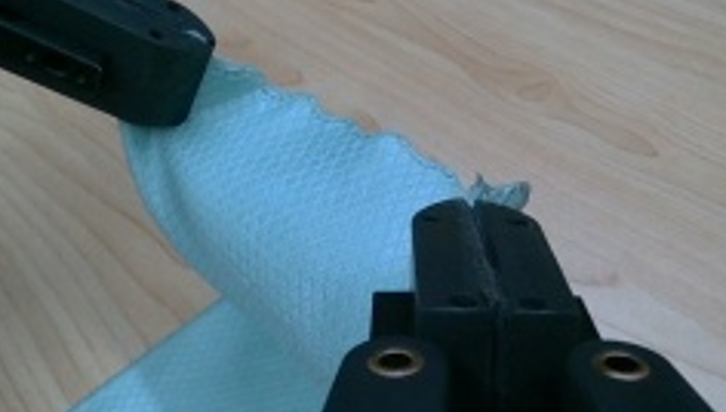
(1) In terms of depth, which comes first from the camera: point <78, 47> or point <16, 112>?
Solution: Of point <78, 47> and point <16, 112>, nearest the camera position is point <78, 47>.
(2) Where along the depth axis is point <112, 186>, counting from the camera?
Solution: The camera's distance to point <112, 186> comes out to 28.7 centimetres.
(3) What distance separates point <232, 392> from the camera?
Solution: Seen from the camera, point <232, 392> lies at a depth of 21.5 centimetres.
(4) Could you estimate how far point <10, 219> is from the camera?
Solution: Point <10, 219> lies at roughly 28.4 centimetres from the camera.
